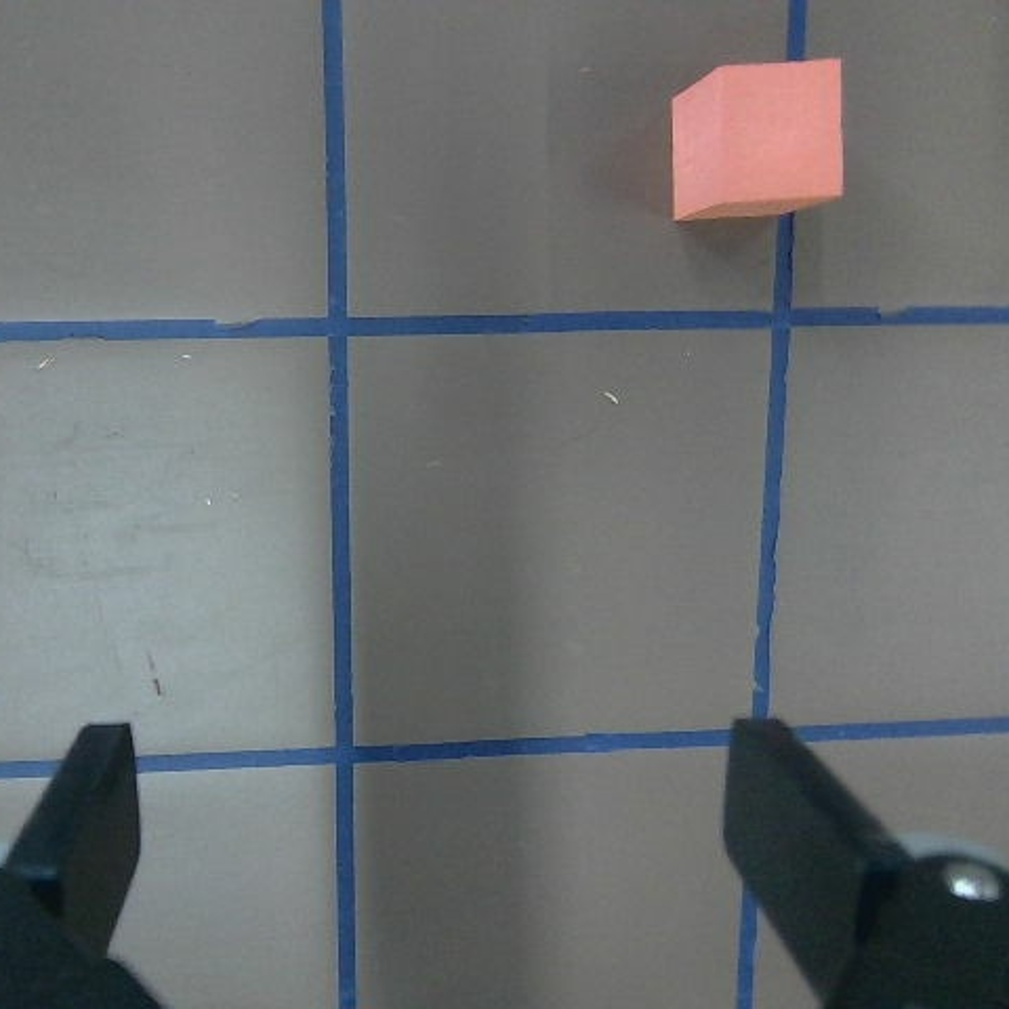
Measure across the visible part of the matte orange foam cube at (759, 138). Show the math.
Real size ≈ 7.8 cm
Edges: (673, 144), (841, 134)
Size in the image = √((841 - 673)² + (144 - 134)²) = 168 px
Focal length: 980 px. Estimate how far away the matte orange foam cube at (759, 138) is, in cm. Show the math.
Depth = focal length × real size / size in the image = 980 × 7.8 / 168 = 45.5 cm
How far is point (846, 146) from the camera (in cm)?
51.7
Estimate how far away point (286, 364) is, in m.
0.517
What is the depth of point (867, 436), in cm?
54.3
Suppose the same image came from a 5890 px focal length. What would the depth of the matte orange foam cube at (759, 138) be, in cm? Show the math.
Depth = focal length × real size / size in the image = 5890 × 7.8 / 168 = 273.5 cm
